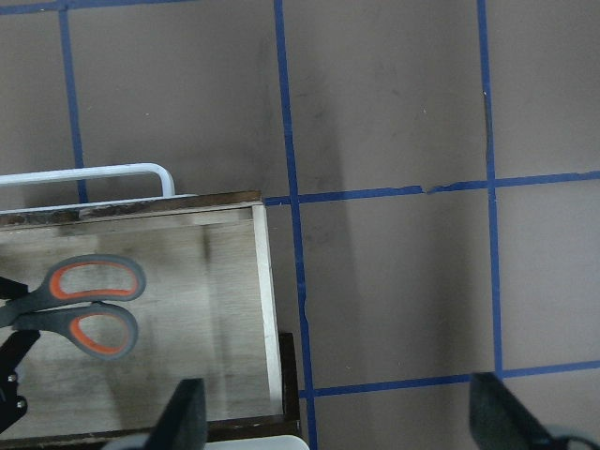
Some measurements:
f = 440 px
Prompt: Estimate how far the white bar handle sits to the left or right of the gripper tips.
Response: left 0.147 meters

Prompt: In the wrist-mounted camera's frame, is an up or a down shift needed to point at the white bar handle?
Response: up

Prompt: How far do I need to slide sideways to line up with the small scissors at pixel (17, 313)?
Response: left 0.237 meters

Prompt: Along the gripper's pointing direction, would the small scissors lie beyond a 0.08 meters advance? (Y/N)
Response: Y

Prompt: How much more forward travel do the fingers need to be level with the white bar handle?
Response: 0.217 meters

